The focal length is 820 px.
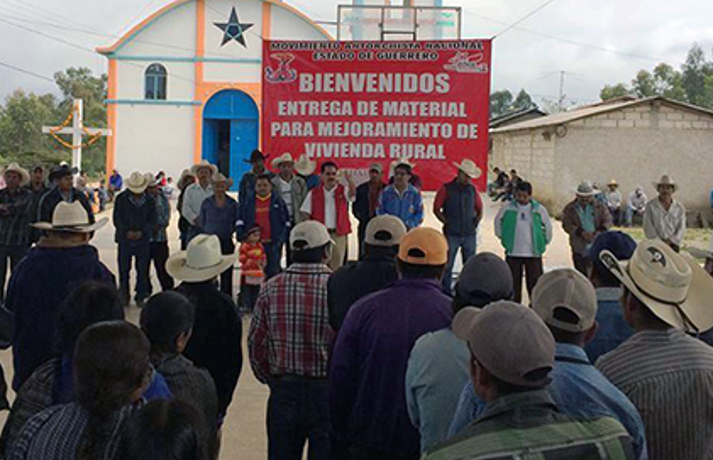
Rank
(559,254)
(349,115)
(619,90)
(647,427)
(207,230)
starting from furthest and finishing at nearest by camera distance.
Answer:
(619,90) > (559,254) > (349,115) > (207,230) > (647,427)

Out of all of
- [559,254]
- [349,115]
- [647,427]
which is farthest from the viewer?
[559,254]

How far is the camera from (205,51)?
31.3 metres

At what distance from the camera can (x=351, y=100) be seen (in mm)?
10946

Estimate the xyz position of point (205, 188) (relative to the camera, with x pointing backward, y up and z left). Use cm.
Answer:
(-973, 50, 180)

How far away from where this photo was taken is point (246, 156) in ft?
102

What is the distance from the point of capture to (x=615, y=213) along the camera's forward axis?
73.7 ft

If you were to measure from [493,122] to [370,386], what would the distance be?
39070mm

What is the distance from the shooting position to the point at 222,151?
3233cm

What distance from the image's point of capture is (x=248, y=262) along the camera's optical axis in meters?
9.20

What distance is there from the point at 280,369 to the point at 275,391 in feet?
0.43

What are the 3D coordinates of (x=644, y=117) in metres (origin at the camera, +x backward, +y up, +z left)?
(-24.88, 3.41, -8.71)

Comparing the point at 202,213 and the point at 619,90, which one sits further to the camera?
the point at 619,90

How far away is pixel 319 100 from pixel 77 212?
642cm

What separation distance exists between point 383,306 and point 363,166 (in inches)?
299

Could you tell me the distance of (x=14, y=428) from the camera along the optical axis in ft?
9.13

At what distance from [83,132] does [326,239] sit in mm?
27159

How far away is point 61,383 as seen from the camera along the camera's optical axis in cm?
288

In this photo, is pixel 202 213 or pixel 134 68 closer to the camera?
pixel 202 213

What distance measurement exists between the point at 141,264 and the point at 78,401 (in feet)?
24.5

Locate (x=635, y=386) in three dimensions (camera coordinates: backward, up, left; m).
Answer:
(-2.87, -0.54, -0.96)

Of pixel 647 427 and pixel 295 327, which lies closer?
pixel 647 427

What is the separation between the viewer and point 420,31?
27992mm
